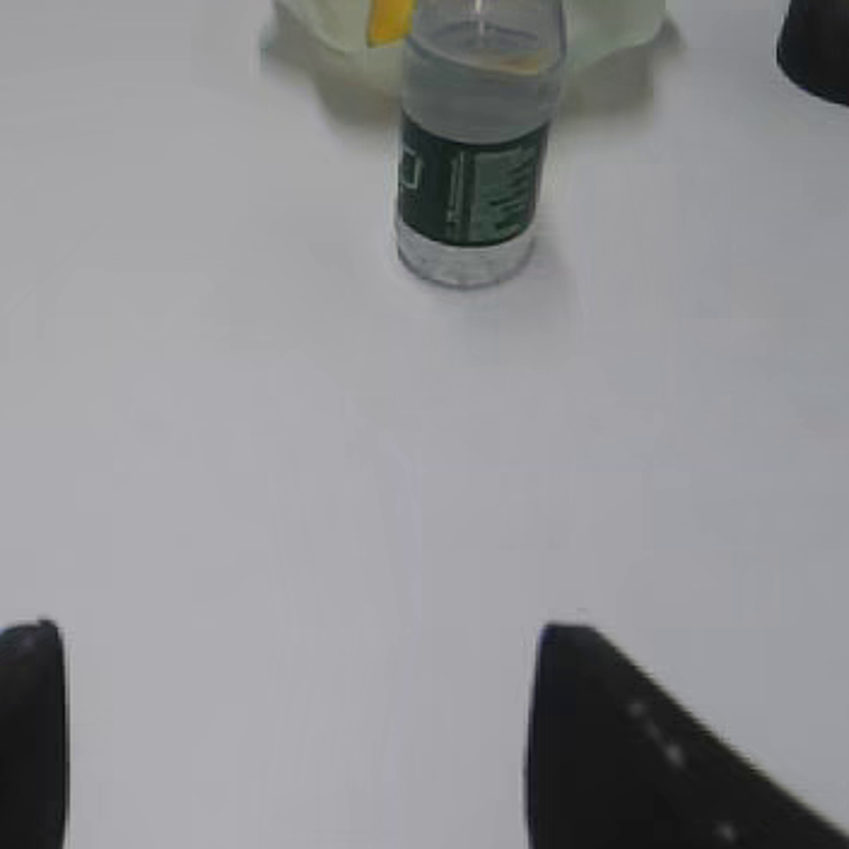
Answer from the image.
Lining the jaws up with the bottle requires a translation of 72 millimeters right and 35 millimeters up.
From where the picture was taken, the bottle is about 418 millimeters away.
